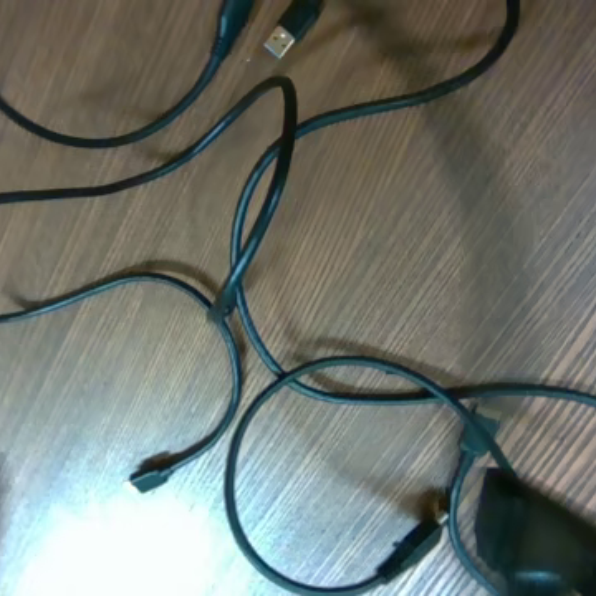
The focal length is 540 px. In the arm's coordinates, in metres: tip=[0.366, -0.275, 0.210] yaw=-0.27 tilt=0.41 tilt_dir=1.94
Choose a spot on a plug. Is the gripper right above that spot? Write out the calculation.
Plug: pixel (290, 27)
Where the gripper would land: (341, 321)
Offset right in the picture ≈ -0.031 m
Offset up in the picture ≈ 0.162 m
Picture right, in the arm's axes = (cos(yaw), sin(yaw)) = (cos(-0.27), sin(-0.27)) = (0.964, -0.267)
Picture up, in the arm's axes = (-sin(yaw), cos(yaw)) = (0.267, 0.964)
Move = offset right * picture right + offset up * picture up = -0.031 * (0.964, -0.267) + 0.162 * (0.267, 0.964) = (0.013, 0.164) m
Goal = tip + move = (0.366, -0.275) + (0.013, 0.164) = (0.379, -0.111) m
Length of the move = sqrt(0.013^2 + 0.164^2) = 0.165 m
Lined up (within 0.02 m)? 0.165 >= 0.02, so no
